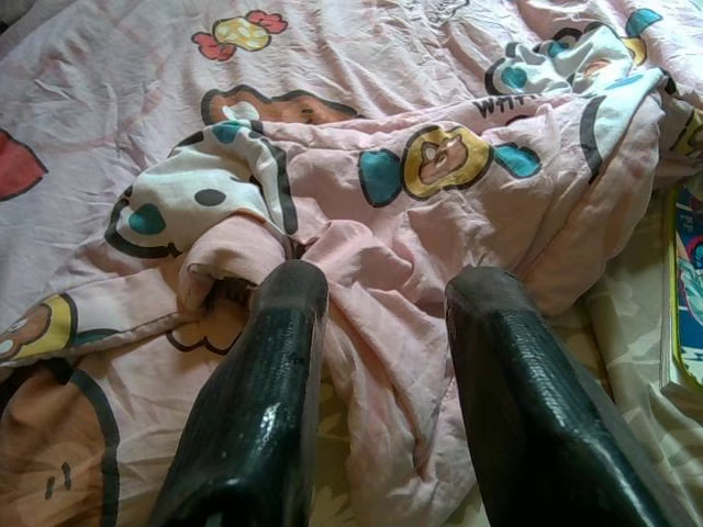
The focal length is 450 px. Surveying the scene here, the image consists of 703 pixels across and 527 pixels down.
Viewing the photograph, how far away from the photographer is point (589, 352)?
30.2cm

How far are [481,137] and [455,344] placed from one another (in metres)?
0.254

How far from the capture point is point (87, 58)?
1.257 feet

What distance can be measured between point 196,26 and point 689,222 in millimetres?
498

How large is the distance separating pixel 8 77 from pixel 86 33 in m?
0.077

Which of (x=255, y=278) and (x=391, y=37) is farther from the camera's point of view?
(x=391, y=37)

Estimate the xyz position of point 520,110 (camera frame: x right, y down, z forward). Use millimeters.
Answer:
(132, -120, 344)

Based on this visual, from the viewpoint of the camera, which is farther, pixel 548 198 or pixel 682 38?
pixel 682 38

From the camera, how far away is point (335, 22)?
18.87 inches

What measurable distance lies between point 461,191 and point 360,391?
14.8 centimetres

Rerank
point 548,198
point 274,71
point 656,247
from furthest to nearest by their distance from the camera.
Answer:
point 274,71 > point 656,247 > point 548,198

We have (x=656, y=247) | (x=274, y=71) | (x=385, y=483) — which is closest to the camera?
(x=385, y=483)

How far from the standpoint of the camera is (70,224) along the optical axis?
1.027ft

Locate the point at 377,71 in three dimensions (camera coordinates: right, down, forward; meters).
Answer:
(0.025, -0.191, 0.438)

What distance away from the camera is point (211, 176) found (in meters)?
0.290

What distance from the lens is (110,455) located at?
23.6 centimetres

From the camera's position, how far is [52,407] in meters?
0.242

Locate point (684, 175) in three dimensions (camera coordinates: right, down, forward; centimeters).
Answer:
(28.5, -7.5, 37.1)

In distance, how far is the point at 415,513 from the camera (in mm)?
238

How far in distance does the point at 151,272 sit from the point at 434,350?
18.5 centimetres

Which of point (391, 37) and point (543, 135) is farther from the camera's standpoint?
point (391, 37)

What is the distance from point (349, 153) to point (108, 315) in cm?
18.7

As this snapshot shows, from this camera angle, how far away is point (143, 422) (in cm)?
24.3
